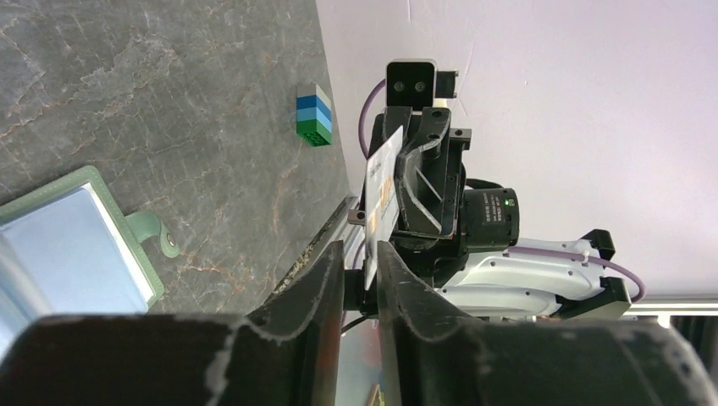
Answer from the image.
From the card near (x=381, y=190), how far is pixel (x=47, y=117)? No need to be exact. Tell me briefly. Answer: approx 8 inches
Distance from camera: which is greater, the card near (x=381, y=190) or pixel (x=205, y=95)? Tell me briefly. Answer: Pixel (x=205, y=95) is more distant.
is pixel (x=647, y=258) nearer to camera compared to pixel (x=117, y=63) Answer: no
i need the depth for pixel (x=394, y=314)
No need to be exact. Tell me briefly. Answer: The depth is 3 inches.
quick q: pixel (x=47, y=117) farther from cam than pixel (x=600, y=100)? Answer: no
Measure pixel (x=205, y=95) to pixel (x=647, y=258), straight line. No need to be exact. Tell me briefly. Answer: It comes to 35 inches.
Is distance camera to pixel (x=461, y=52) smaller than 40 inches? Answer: yes
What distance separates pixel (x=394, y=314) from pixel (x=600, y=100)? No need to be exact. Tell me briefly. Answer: I get 30 inches.
